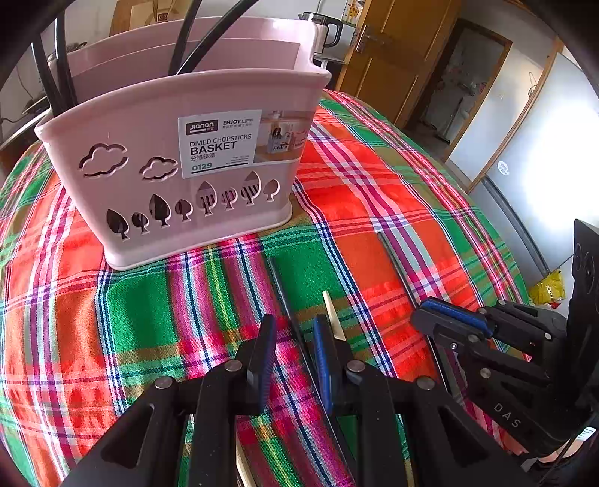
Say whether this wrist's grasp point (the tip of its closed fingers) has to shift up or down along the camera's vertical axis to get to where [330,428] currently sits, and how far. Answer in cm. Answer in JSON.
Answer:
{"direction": "down", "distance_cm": 5.6}

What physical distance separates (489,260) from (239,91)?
301 millimetres

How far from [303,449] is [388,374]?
0.07 metres

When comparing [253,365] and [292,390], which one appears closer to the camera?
[253,365]

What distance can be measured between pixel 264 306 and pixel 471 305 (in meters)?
0.18

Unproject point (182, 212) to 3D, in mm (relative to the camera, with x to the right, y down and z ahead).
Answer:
(-66, -29, 120)

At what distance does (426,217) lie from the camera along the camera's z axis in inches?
8.20

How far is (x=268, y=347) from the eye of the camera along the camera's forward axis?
90mm

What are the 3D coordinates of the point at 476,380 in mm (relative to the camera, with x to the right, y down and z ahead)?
(94, 62, 80)

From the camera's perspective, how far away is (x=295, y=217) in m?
0.17

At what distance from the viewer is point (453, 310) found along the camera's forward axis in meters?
0.12

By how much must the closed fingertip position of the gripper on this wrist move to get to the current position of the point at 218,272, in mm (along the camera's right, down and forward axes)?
(-47, -28, 3)

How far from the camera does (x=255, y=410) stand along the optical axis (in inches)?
2.53

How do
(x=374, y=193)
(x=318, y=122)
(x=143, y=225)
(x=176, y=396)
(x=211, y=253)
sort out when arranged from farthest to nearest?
(x=318, y=122) > (x=374, y=193) > (x=211, y=253) > (x=143, y=225) > (x=176, y=396)

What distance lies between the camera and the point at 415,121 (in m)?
2.39

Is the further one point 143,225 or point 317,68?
point 143,225

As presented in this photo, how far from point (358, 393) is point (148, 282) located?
128 millimetres

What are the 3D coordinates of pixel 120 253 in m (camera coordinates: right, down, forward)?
(-0.112, -0.006, 0.115)

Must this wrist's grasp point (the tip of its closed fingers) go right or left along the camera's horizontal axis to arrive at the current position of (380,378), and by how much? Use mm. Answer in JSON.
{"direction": "right", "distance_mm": 29}

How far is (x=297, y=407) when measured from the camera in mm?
105

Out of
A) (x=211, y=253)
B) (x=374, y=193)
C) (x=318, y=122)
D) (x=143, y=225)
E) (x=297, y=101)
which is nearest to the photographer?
(x=297, y=101)

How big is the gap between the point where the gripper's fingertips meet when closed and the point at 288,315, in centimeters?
0.6

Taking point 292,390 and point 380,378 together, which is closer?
point 380,378

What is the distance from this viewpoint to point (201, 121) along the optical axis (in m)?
0.08

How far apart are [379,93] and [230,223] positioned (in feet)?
4.88

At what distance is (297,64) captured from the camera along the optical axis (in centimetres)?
9.9

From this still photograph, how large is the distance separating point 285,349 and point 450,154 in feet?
9.84
